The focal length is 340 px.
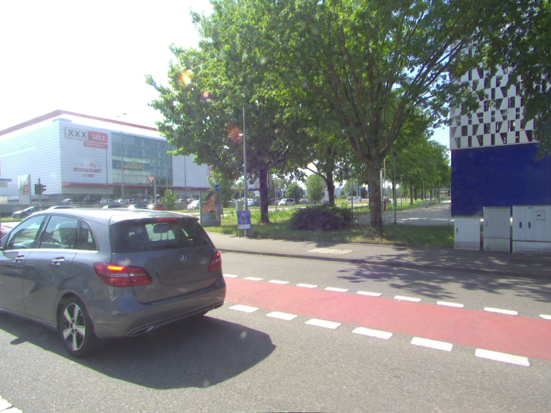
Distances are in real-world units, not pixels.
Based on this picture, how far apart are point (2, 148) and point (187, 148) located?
38.9 feet

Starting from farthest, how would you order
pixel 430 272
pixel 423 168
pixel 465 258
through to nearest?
1. pixel 423 168
2. pixel 465 258
3. pixel 430 272

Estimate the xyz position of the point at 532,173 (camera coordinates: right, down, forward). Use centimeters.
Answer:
(1708, -212, 2163)

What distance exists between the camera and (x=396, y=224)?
19.3 meters

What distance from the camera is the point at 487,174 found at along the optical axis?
23.1m

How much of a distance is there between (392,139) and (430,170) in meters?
45.6

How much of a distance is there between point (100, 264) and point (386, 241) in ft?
36.8

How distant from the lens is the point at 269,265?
9770mm

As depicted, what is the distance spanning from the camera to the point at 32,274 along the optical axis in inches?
162

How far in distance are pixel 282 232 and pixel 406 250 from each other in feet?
22.5

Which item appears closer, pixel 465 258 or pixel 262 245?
pixel 465 258

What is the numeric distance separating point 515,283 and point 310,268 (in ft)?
15.8

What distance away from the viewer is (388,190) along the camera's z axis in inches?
1588

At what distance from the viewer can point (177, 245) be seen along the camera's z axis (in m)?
3.96

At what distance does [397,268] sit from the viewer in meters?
9.16

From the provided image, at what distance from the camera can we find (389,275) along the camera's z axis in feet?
26.7

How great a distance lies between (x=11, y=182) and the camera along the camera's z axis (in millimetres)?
25244

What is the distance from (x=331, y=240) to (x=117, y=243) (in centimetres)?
1146

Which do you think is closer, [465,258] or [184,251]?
[184,251]

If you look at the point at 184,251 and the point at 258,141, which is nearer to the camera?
the point at 184,251

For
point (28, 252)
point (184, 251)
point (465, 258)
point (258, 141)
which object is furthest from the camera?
point (258, 141)

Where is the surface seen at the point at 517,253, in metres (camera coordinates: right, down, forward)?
(7.70, 1.43, 10.32)

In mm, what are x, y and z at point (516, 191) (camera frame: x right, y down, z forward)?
(16385, -1014, 22137)
